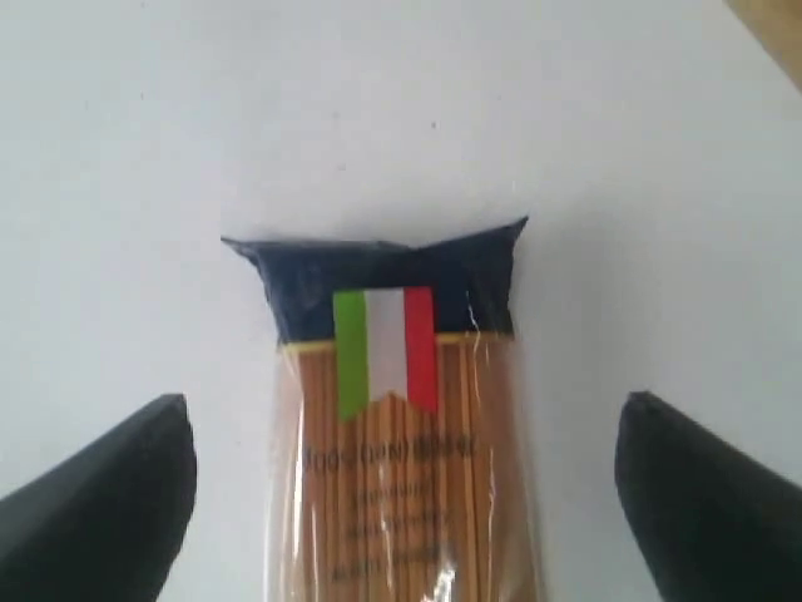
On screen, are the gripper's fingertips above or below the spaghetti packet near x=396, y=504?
Above
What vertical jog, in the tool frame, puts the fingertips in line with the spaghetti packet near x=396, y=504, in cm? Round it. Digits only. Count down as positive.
5
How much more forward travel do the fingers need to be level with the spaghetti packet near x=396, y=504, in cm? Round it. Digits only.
4
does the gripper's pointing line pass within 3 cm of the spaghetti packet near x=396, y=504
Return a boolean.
False
